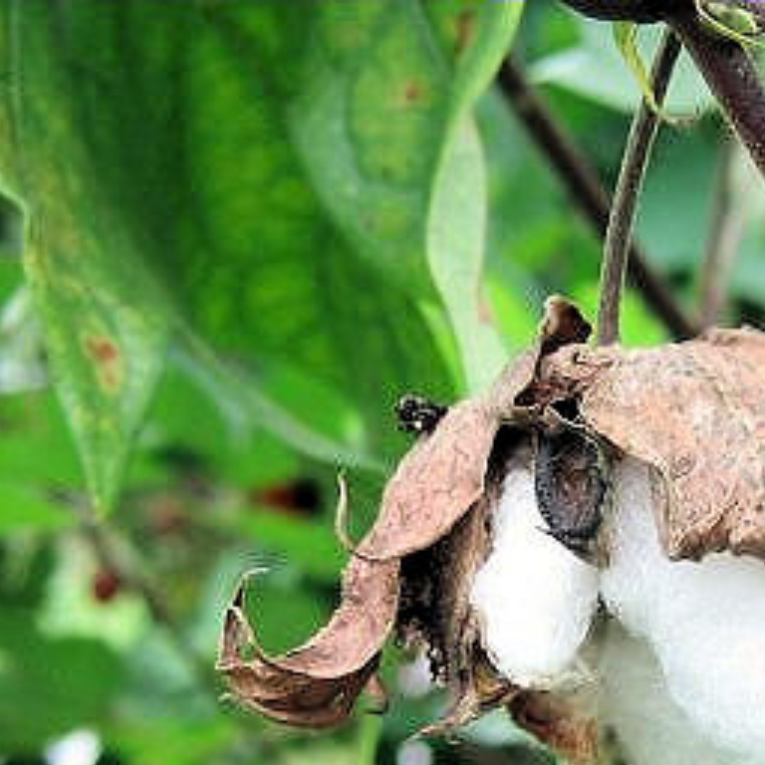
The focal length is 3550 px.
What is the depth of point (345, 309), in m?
0.513
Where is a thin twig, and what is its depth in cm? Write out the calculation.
Location: (632, 192)
Edges: (599, 342), (667, 31)
Span in the image = sqrt((667 - 599)^2 + (342 - 31)^2) = 318 px
Physical span ≈ 3.6 cm
Depth = focal length * physical span / span in the image = 3550 * 3.6 / 318 = 40.2 cm
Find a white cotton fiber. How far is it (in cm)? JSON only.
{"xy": [763, 670], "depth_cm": 39.2}
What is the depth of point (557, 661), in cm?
38.8
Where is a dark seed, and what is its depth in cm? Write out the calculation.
Location: (572, 488)
Edges: (563, 431), (581, 554)
Span in the image = sqrt((581 - 563)^2 + (554 - 431)^2) = 124 px
Physical span ≈ 1.4 cm
Depth = focal length * physical span / span in the image = 3550 * 1.4 / 124 = 40.1 cm
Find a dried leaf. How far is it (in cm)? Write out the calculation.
Location: (381, 554)
Edges: (270, 715), (578, 312)
Span in the image = sqrt((578 - 270)^2 + (715 - 312)^2) = 507 px
Physical span ≈ 5.5 cm
Depth = focal length * physical span / span in the image = 3550 * 5.5 / 507 = 38.5 cm
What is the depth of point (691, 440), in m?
0.376
